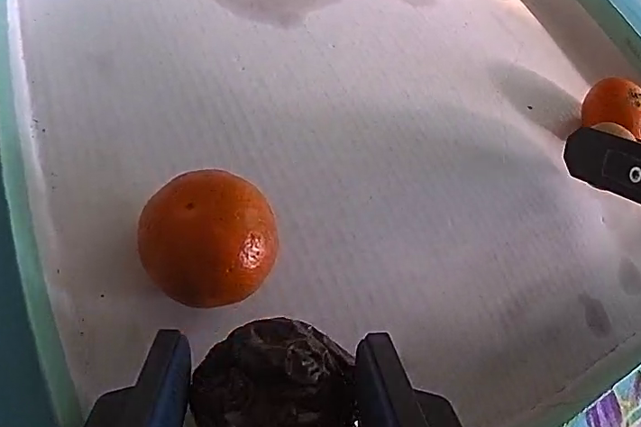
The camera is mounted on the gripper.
### Work out how far the white tray at (x=394, y=67) is from the camera's viewpoint. Roughly is fine. Don't use digits.
twenty-two centimetres

### Can you estimate how wide the small orange at (x=209, y=230) actually is? Roughly is fine. Don't use digits.
three centimetres

### Length of the straight line joining the white tray at (x=394, y=67) and the small orange at (x=209, y=230)? Roughly is fine. Don't use digits.
thirteen centimetres

